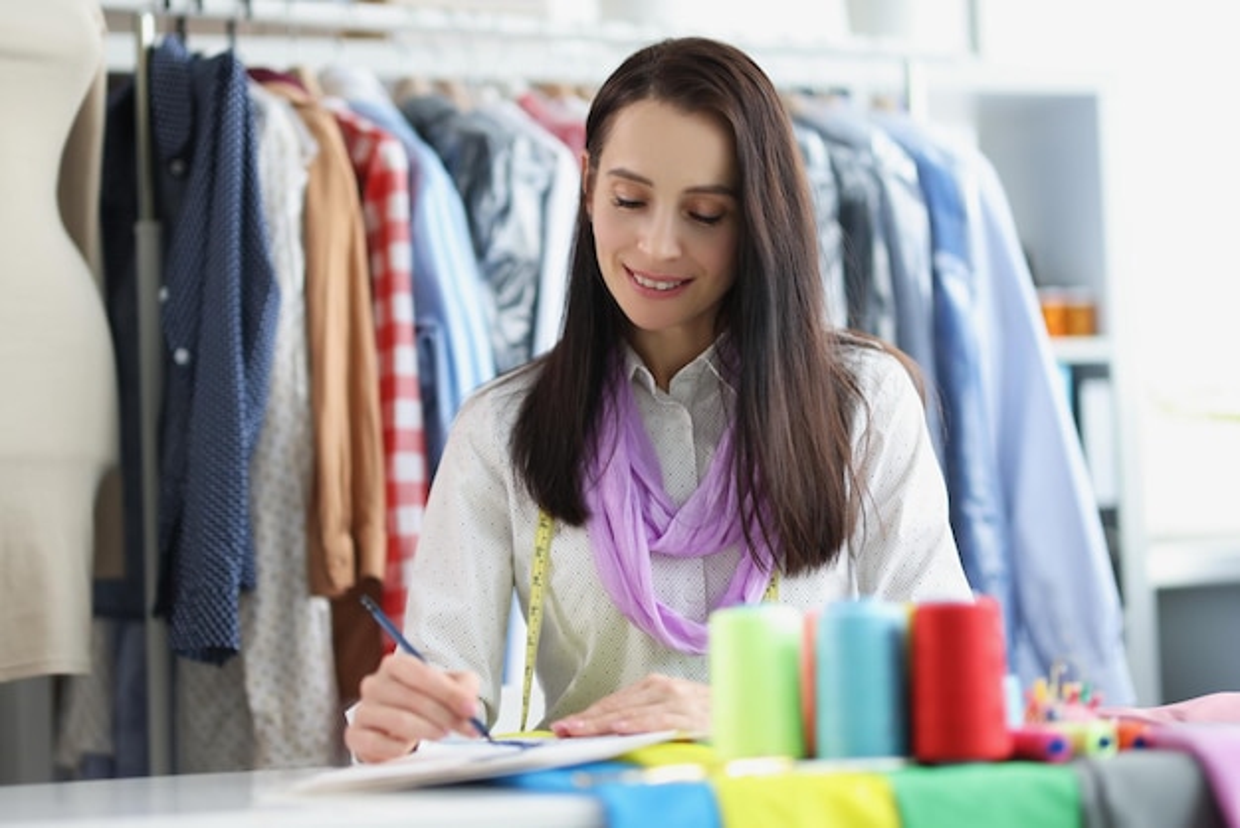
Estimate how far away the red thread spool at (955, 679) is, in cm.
125.1
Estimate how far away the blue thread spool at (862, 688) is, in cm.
126.2
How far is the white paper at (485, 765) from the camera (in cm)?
129.2
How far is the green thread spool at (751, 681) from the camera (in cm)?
128.4
